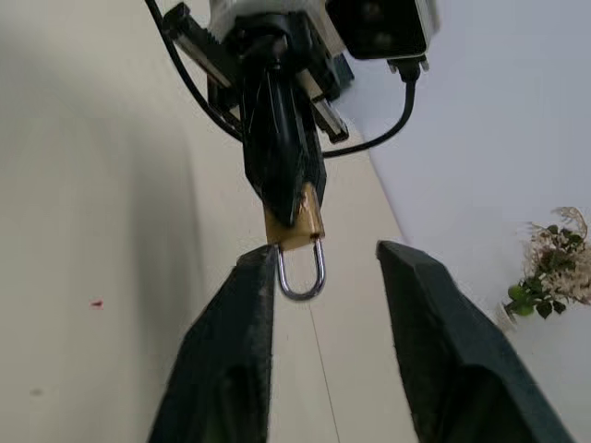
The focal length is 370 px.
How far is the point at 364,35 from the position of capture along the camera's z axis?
0.161 meters

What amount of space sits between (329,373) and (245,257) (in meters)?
0.308

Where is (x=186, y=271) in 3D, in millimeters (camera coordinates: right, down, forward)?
(-83, 41, 292)

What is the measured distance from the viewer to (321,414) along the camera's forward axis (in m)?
0.324

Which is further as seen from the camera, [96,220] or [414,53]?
[96,220]

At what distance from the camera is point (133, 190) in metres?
0.294

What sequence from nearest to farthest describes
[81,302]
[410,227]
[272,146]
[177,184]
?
1. [272,146]
2. [81,302]
3. [177,184]
4. [410,227]

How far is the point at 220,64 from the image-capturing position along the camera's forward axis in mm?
151

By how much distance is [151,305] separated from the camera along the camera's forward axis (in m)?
0.253

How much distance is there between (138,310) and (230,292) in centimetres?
19.7

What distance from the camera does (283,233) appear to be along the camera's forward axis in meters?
0.136

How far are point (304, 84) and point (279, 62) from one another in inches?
0.63

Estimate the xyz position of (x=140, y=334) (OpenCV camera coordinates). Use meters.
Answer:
(-0.097, 0.074, 0.235)

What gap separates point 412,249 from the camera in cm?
9.0

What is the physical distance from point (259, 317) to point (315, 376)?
0.304 m

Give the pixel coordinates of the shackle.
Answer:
(302,273)

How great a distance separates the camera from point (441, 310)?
0.066m

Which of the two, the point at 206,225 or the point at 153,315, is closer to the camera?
the point at 153,315
